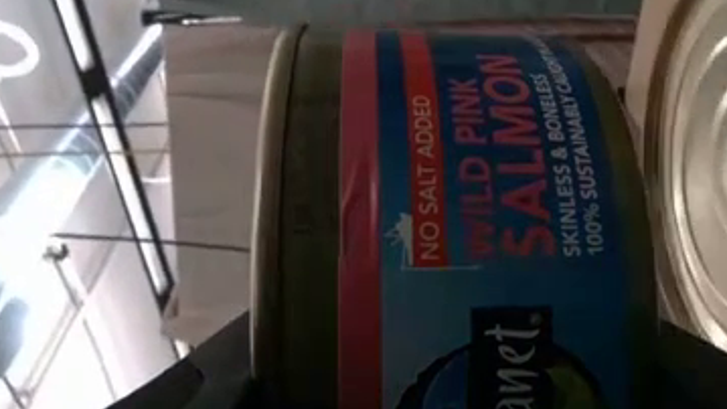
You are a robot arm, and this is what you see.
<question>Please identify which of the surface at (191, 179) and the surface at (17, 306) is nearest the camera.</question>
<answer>surface at (191, 179)</answer>
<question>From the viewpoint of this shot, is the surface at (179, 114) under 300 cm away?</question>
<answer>Yes.</answer>
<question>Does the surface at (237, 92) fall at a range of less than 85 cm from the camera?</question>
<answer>No.</answer>
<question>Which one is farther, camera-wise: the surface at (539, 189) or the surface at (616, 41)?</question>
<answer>surface at (616, 41)</answer>
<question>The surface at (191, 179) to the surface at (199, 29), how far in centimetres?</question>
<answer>38</answer>
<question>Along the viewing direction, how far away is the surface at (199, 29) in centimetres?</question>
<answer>165</answer>
